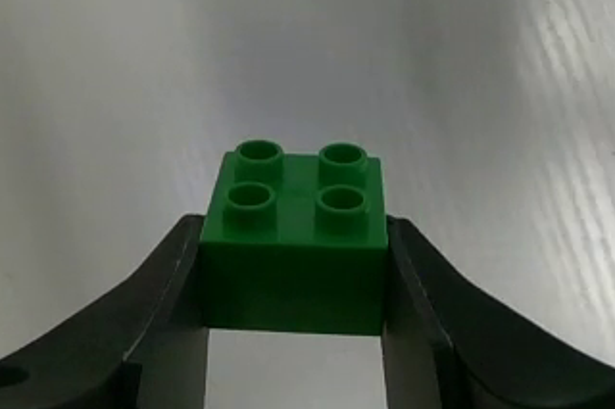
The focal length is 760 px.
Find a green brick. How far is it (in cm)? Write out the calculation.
Pixel: (293, 233)
Opposite edges: (203, 233), (387, 240)
Size in the image = √((387 − 203)² + (240 − 233)²) = 184 px
Physical size ≈ 3.1 cm
Distance from the camera = focal length × physical size ÷ size in the image = 760 × 3.1 ÷ 184 = 12.8 cm
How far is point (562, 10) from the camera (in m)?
0.216
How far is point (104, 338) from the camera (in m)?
0.087
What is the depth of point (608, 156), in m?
0.220
